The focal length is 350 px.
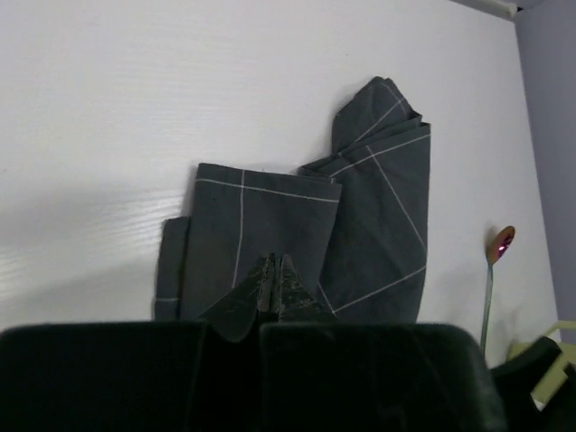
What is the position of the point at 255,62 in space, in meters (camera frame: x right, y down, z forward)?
(-0.024, -0.113, 0.262)

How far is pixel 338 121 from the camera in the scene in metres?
0.297

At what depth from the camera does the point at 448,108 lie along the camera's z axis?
16.32 inches

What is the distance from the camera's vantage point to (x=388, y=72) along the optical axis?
0.352m

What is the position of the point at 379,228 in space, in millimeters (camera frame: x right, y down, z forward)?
(73, 10, 281)

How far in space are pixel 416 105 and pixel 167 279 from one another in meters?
0.310

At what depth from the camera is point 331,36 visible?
0.310 meters

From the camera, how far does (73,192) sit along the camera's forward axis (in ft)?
0.621

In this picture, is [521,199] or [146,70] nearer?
[146,70]

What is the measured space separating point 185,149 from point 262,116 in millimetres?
66

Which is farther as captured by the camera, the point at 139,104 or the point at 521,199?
the point at 521,199

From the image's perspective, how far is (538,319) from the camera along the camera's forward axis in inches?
20.81

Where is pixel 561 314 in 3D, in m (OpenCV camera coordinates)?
(0.488, 0.176, 0.616)

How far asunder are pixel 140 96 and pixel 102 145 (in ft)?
0.126

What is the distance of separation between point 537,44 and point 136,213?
27.18 inches

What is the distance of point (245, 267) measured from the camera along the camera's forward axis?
23.0 cm

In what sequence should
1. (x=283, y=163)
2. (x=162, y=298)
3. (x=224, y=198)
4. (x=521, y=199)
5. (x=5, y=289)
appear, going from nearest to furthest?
(x=5, y=289) < (x=162, y=298) < (x=224, y=198) < (x=283, y=163) < (x=521, y=199)

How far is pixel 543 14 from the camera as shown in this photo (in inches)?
22.48

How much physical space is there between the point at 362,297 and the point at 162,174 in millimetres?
169

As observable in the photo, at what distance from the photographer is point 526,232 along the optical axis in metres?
0.525

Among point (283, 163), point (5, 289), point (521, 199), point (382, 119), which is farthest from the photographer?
point (521, 199)

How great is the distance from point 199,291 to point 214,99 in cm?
12.8

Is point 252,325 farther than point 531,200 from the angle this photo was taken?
No
